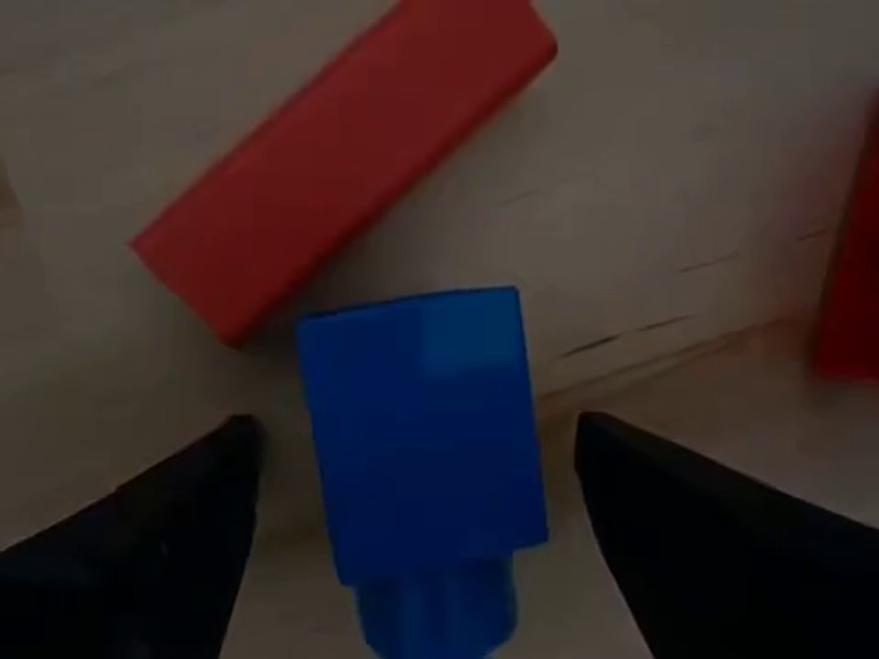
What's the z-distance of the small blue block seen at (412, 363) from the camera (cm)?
8.0
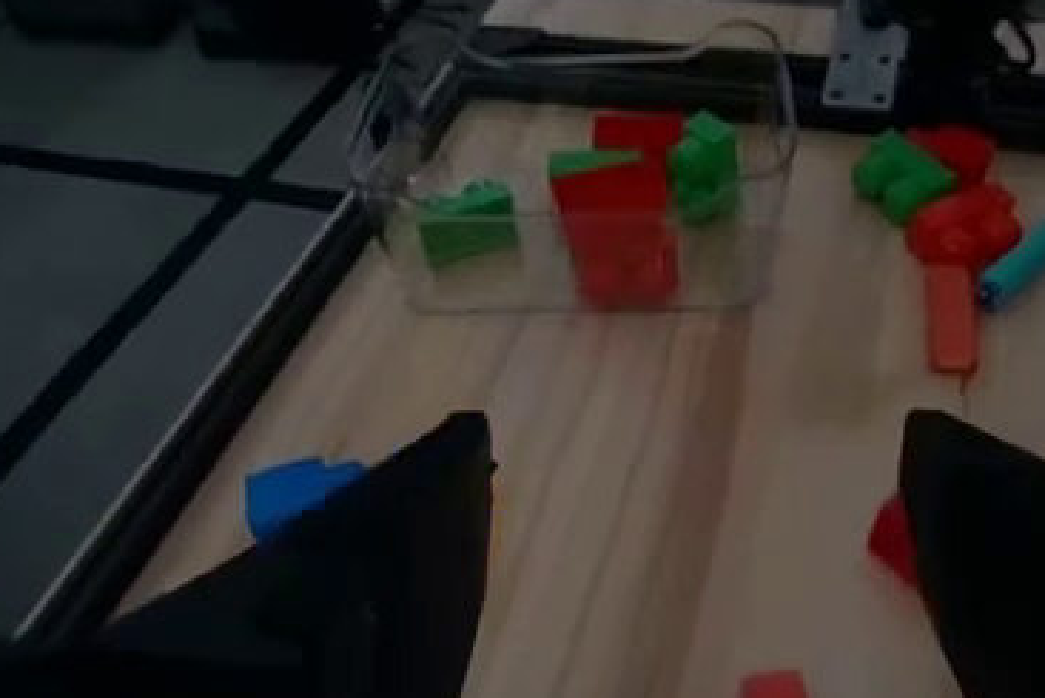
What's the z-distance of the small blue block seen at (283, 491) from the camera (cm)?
45.0
